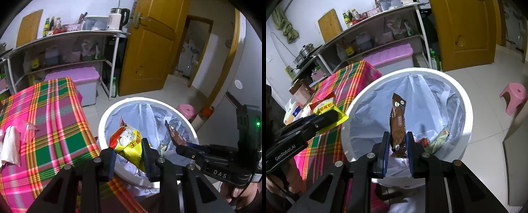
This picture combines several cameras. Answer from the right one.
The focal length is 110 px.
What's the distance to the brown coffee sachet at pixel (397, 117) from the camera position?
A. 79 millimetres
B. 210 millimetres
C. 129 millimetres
C

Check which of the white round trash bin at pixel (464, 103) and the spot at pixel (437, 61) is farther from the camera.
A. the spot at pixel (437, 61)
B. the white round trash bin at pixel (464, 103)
A

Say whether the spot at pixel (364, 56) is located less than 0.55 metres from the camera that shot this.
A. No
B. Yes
A

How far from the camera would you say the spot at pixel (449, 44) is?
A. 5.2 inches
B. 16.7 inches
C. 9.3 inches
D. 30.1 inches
D

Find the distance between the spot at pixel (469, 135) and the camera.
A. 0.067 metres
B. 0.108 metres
B

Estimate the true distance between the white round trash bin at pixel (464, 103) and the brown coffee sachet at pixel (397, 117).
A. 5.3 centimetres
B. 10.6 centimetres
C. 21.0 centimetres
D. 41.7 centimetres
B

